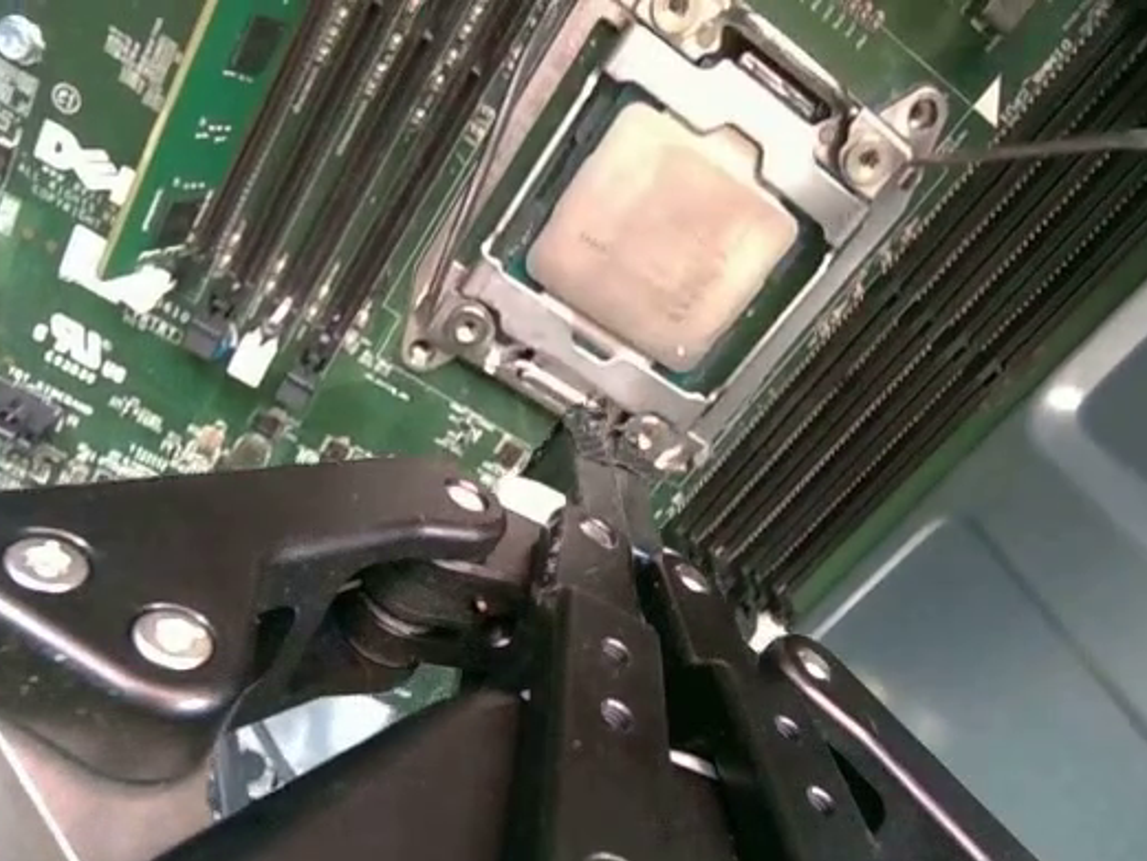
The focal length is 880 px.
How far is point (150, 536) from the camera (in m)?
0.08
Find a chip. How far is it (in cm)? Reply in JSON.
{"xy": [665, 236], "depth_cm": 17.0}
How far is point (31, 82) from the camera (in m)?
0.16
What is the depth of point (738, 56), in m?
0.16
